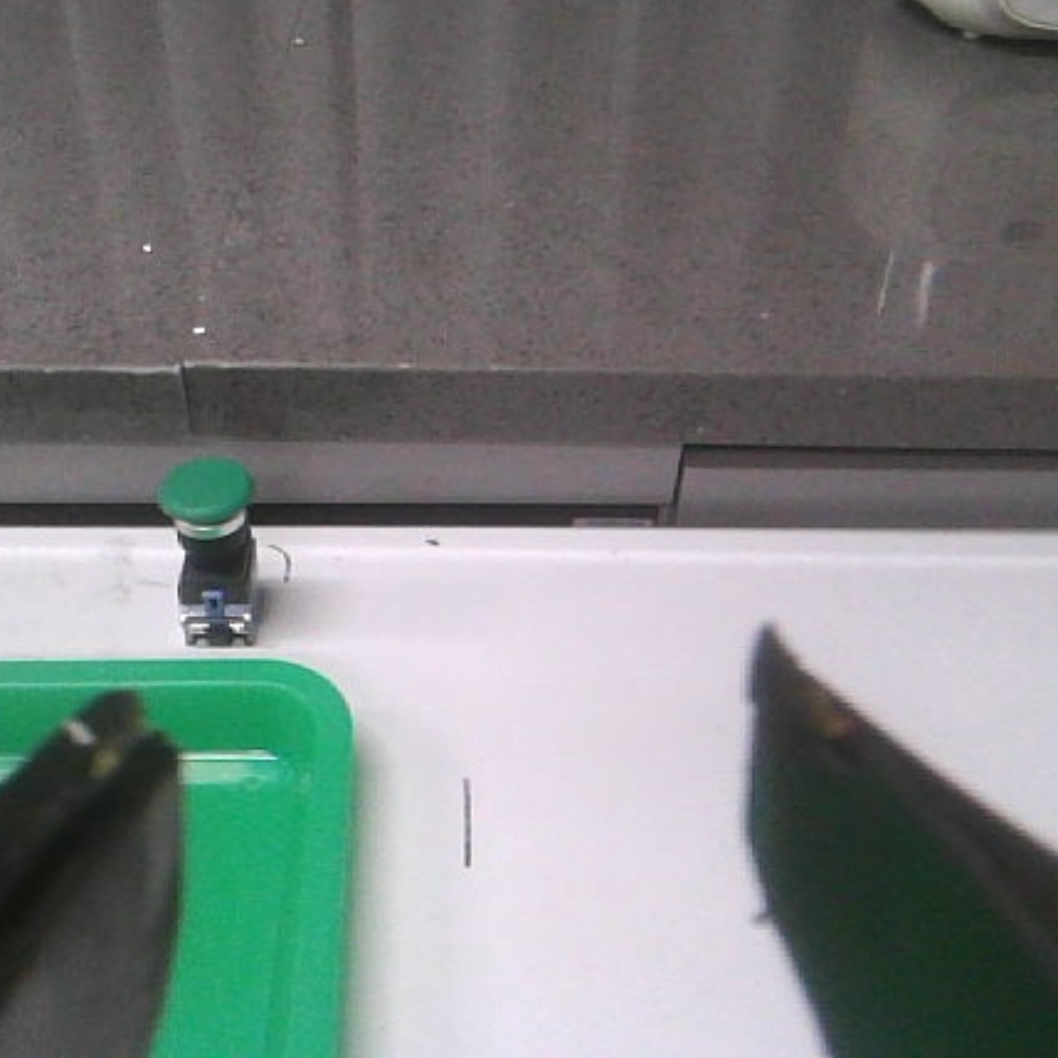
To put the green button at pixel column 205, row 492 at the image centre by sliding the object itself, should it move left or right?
right

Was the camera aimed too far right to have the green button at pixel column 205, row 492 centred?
yes

